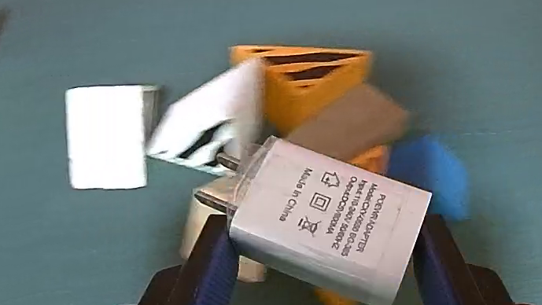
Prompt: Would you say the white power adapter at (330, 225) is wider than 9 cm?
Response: no

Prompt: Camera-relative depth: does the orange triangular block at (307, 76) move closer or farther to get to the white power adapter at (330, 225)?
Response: closer

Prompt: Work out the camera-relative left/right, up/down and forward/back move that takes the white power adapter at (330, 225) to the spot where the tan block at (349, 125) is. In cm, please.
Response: right 0.8 cm / up 1.8 cm / forward 8.8 cm

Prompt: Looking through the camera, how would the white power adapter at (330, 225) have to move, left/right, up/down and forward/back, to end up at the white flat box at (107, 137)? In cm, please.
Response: left 8.8 cm / up 1.3 cm / forward 7.1 cm

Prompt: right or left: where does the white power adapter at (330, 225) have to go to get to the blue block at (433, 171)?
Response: right

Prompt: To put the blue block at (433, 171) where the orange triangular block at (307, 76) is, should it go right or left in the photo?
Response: left

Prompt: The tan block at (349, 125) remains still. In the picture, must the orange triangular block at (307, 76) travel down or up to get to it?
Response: down

